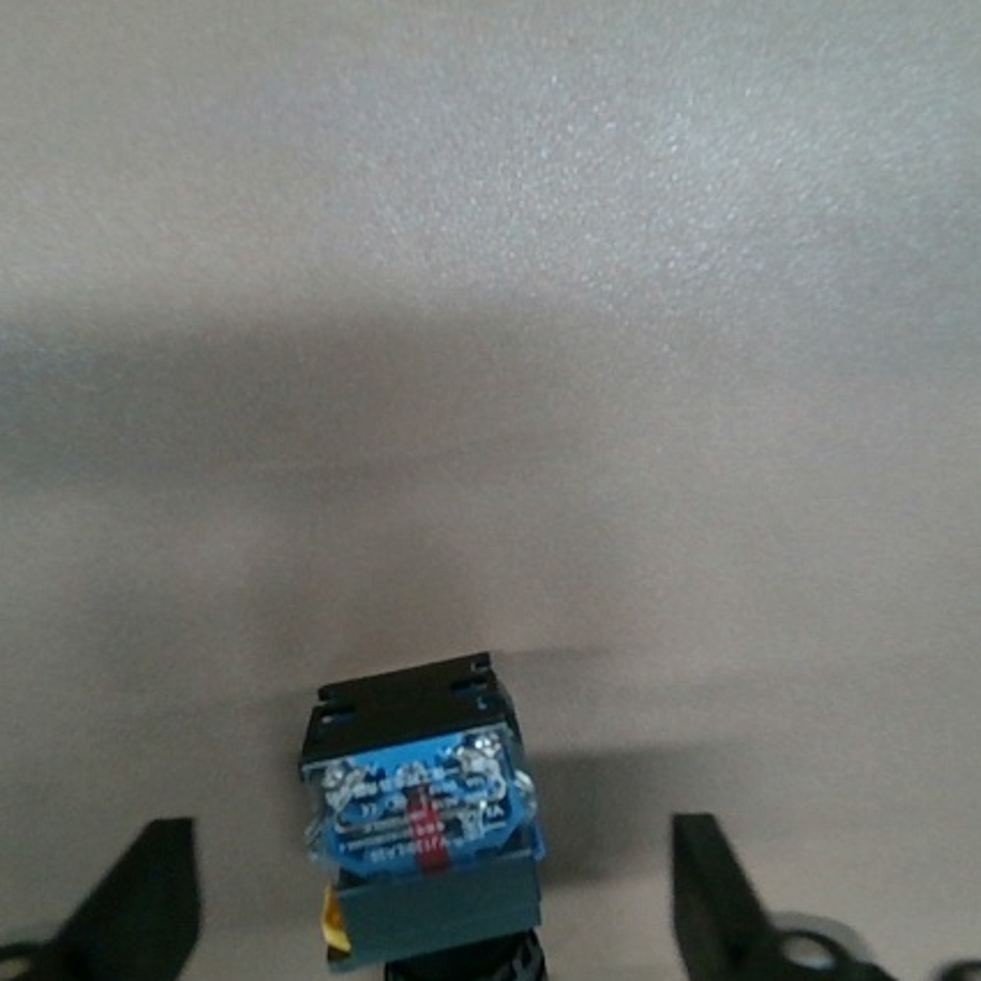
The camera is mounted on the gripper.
In camera coordinates, the button at (x=423, y=822) has a depth of 14 cm.
In the gripper's camera frame, the direction toward the button at (x=423, y=822) is up.
